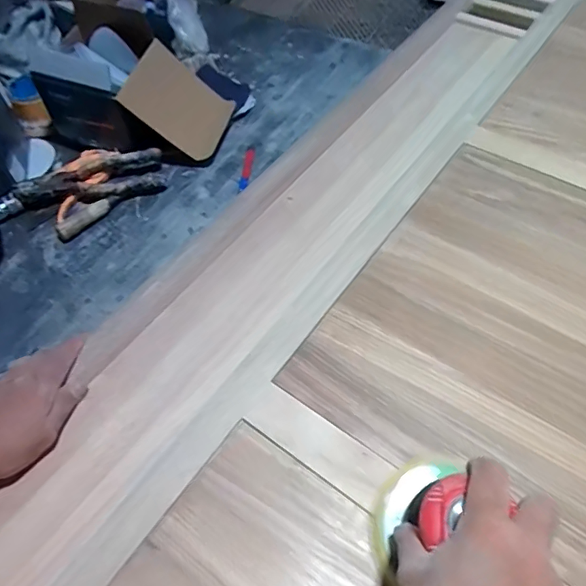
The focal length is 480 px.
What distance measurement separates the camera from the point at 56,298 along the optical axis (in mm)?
559

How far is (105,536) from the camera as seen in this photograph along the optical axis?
384 millimetres

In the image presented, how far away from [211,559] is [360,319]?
0.823 ft

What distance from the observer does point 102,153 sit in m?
0.656

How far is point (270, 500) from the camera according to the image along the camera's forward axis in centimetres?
39.4

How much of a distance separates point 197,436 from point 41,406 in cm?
14.1

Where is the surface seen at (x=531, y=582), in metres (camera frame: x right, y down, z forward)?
(0.128, 0.156, 0.255)

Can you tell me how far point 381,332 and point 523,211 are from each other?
23.5cm

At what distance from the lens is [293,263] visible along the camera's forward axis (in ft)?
1.772

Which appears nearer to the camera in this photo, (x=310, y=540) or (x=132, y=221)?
(x=310, y=540)

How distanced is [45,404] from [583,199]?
61.4 cm

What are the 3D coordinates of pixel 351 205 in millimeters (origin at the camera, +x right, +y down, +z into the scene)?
(71, -106, 579)

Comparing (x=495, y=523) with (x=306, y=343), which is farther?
(x=306, y=343)

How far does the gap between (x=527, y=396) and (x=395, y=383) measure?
12.0cm

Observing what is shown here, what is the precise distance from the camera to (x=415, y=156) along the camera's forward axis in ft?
2.012

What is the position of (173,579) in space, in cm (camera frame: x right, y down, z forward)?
(-9.1, 22.0, 36.4)

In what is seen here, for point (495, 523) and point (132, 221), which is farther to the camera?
point (132, 221)

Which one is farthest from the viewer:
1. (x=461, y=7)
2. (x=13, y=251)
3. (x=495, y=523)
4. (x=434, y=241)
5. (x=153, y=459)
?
(x=461, y=7)

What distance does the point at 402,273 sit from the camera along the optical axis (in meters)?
0.507

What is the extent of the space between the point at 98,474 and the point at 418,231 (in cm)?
40.5

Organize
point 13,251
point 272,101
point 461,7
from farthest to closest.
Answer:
point 461,7
point 272,101
point 13,251

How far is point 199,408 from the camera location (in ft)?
1.458

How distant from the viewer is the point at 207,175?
2.139 feet
